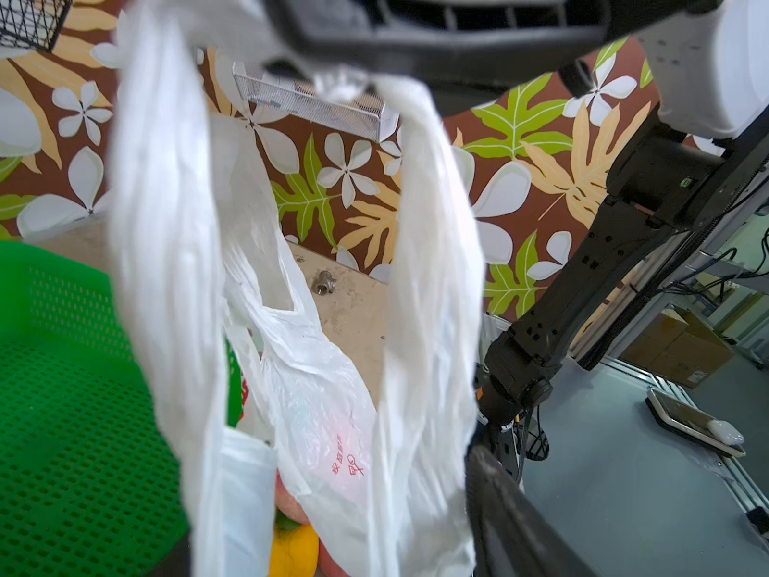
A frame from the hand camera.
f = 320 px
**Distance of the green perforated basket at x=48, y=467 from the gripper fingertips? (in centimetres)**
37.0 centimetres

